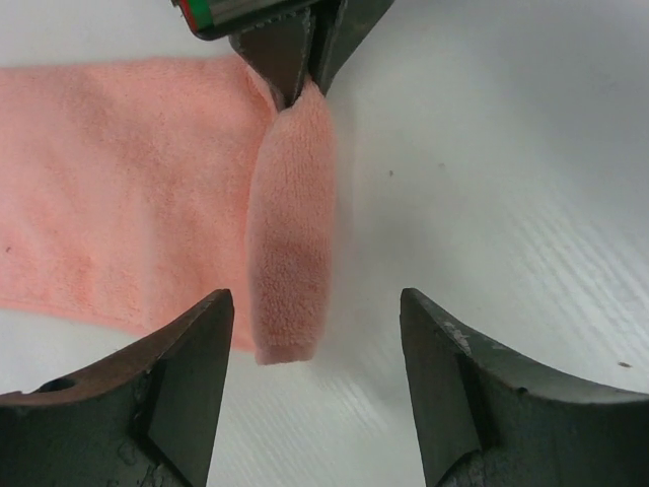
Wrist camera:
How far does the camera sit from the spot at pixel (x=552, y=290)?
6.5 inches
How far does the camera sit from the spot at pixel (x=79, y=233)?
8.9 inches
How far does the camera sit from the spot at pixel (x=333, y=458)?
7.4 inches
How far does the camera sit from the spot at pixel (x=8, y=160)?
9.4 inches
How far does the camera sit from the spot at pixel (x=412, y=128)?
7.2 inches
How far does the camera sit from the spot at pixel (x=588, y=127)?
6.4 inches
